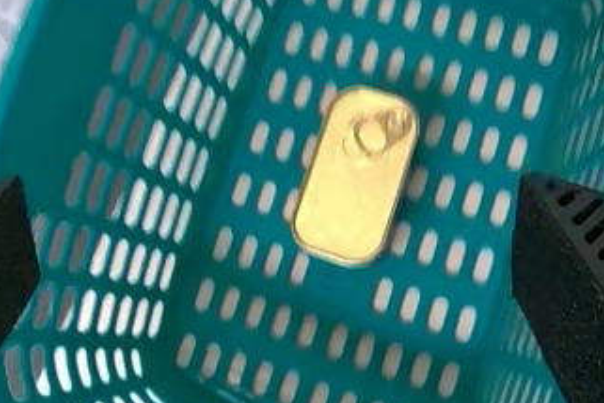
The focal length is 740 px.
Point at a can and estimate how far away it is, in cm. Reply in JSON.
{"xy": [356, 179], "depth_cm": 43.1}
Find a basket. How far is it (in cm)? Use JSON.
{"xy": [17, 115], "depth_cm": 30.5}
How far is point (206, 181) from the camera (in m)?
0.475
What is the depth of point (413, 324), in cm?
45.8
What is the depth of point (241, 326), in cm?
47.5
